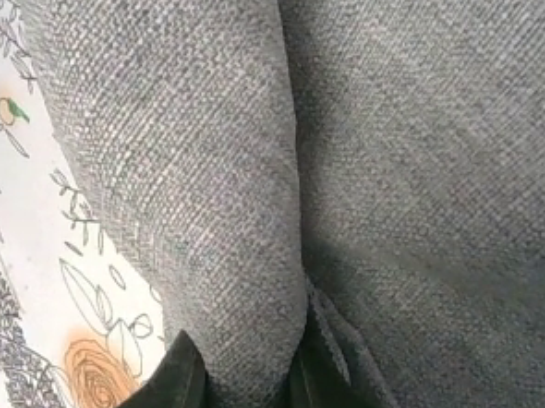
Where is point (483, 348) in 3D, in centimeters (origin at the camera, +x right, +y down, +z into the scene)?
(3.5, 2.4, 12.1)

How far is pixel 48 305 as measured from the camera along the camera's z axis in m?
0.221

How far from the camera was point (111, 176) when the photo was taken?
121 mm

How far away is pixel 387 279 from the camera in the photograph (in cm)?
13.0

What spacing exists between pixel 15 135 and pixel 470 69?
139mm

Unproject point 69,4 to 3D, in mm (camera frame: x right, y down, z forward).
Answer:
(-32, -31, 116)

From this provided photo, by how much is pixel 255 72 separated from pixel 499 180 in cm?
4.1

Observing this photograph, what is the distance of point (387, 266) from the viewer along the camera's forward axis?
129 mm

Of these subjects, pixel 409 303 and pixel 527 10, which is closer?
pixel 527 10

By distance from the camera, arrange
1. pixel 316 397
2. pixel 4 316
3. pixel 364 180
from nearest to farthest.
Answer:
pixel 316 397 → pixel 364 180 → pixel 4 316

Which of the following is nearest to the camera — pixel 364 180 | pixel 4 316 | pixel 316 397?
pixel 316 397

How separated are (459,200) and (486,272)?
0.012 metres

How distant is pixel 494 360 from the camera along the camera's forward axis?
120 mm

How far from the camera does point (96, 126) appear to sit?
0.121 meters

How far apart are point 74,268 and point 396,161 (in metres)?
0.116

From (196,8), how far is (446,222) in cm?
5.2

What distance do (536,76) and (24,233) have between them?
16.2 centimetres

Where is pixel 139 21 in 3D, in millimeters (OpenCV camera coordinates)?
(-21, -28, 114)

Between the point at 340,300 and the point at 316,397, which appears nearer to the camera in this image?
the point at 316,397

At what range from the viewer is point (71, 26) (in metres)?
0.117

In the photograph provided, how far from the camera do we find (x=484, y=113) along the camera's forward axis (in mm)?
109

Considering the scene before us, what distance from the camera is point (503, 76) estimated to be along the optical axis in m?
0.106

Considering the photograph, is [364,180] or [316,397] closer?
[316,397]
